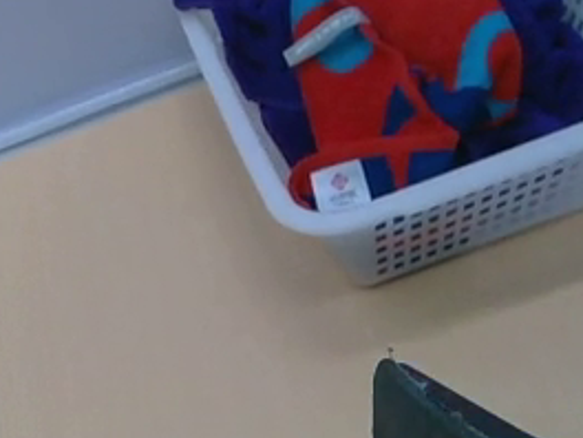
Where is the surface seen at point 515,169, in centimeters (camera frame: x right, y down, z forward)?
(11.2, -2.4, 47.0)

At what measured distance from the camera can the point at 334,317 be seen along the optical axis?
0.549 meters

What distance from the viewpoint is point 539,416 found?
1.573 ft

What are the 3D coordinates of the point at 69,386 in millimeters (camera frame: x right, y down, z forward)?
(-143, 108, 548)

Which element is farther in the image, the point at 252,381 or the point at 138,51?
the point at 138,51

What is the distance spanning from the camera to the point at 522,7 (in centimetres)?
57.4

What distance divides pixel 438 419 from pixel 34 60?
0.668m

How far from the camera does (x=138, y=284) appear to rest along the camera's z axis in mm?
599

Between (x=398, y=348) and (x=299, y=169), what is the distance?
0.120 m

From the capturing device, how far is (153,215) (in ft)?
2.122

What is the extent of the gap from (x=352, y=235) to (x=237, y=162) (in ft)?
0.679

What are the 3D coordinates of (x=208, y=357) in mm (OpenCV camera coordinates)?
(-52, 87, 545)

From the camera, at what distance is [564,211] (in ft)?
1.821

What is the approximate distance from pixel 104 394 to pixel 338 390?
14.7 cm

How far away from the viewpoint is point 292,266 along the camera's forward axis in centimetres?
58.5

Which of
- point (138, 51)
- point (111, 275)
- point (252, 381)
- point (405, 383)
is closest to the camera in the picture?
point (405, 383)

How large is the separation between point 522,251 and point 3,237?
0.378 m

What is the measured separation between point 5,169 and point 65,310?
18.8 cm

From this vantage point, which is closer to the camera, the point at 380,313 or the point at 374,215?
the point at 374,215

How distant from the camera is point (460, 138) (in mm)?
542

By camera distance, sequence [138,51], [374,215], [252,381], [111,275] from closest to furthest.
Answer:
[374,215], [252,381], [111,275], [138,51]

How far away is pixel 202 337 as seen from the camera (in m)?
0.557
